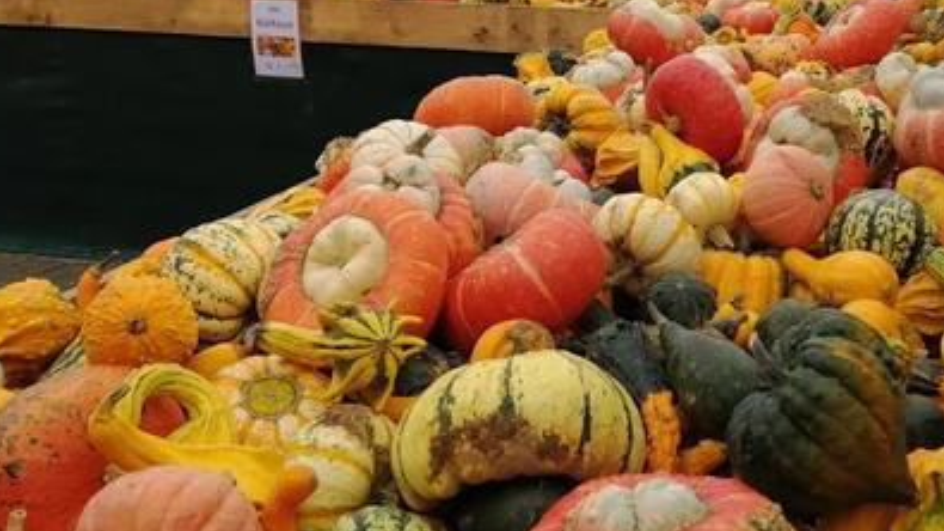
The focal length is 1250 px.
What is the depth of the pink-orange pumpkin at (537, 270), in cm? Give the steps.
Edges: (449, 339), (601, 235)
Real size ≈ 31.8 cm
Size in the image = √((601 − 449)² + (339 − 235)²) = 184 px
Distance from the camera = focal length × real size ÷ size in the image = 1250 × 31.8 ÷ 184 = 216.0 cm
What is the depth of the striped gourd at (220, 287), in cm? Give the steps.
Edges: (221, 219), (221, 340)
Real size ≈ 22.6 cm
Size in the image = 340 − 219 = 121 px
Distance from the camera = focal length × real size ÷ size in the image = 1250 × 22.6 ÷ 121 = 233.5 cm
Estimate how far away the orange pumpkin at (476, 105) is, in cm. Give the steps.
Edges: (414, 110), (538, 110)
Real size ≈ 32.6 cm
Size in the image = 538 − 414 = 124 px
Distance from the camera = focal length × real size ÷ size in the image = 1250 × 32.6 ÷ 124 = 328.6 cm
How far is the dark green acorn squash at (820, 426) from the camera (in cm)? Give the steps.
Edges: (813, 307), (813, 522)
Real size ≈ 28.1 cm
Size in the image = 522 − 307 = 215 px
Distance from the camera = focal length × real size ÷ size in the image = 1250 × 28.1 ÷ 215 = 163.4 cm
